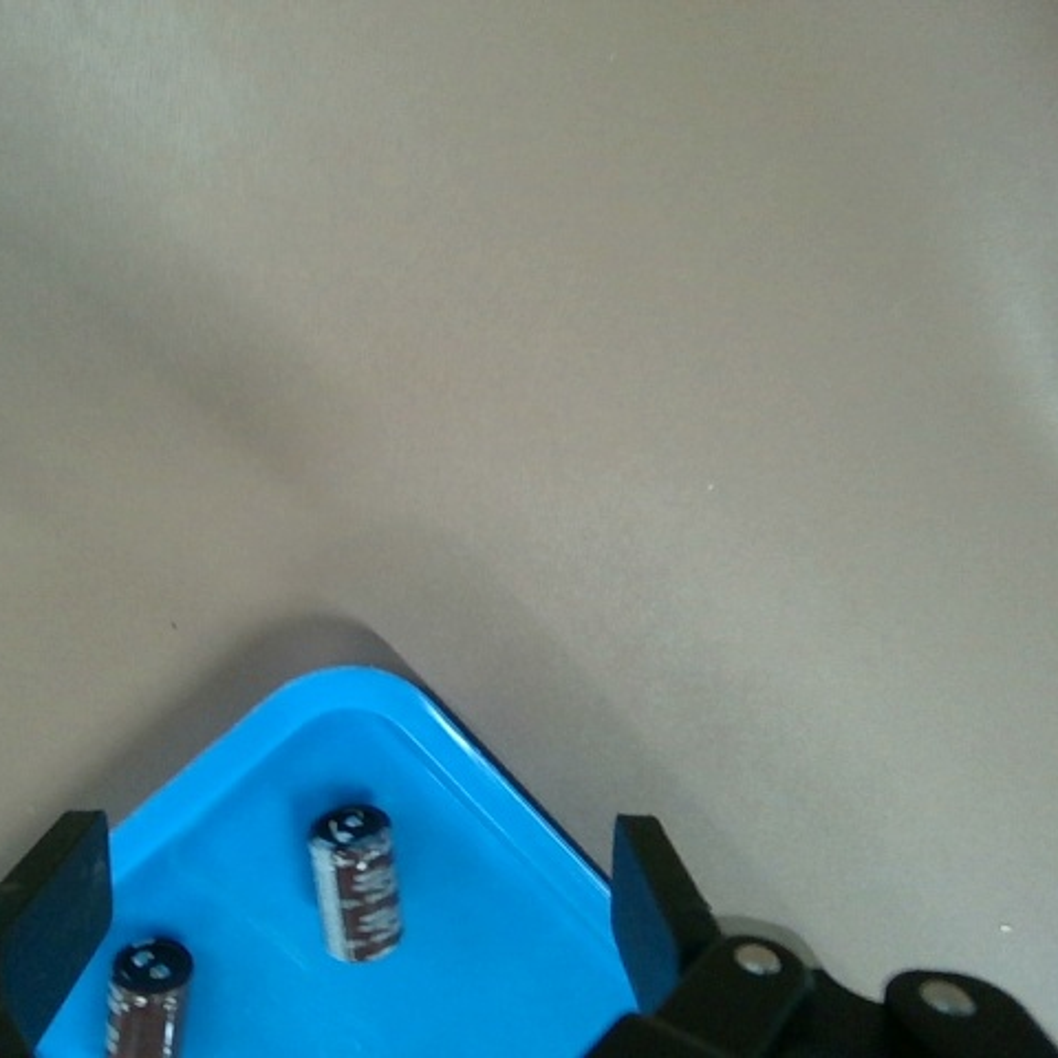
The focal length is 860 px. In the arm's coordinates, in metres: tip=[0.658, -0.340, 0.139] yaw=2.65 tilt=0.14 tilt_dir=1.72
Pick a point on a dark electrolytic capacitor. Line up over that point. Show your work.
Dark electrolytic capacitor: pixel (351, 838)
Spot straight below the gripper: (352, 665)
Error right in the picture ≈ -0.003 m
Error up in the picture ≈ -0.069 m
Picture right, in the arm's axes = (cos(yaw), sin(yaw)) = (cos(2.65), sin(2.65)) = (-0.882, 0.472)
Picture up, in the arm's axes = (-sin(yaw), cos(yaw)) = (-0.472, -0.882)
Move = error right × picture right + error up × picture up = -0.003 × (-0.882, 0.472) + (-0.069) × (-0.472, -0.882) = (0.035, 0.059) m
Goal = tip + move = (0.658, -0.340) + (0.035, 0.059) = (0.693, -0.281) m
Length of the move = √(0.035² + 0.059²) = 0.069 m
Already lined up (within 0.02 m)? 0.069 ≥ 0.02, so no
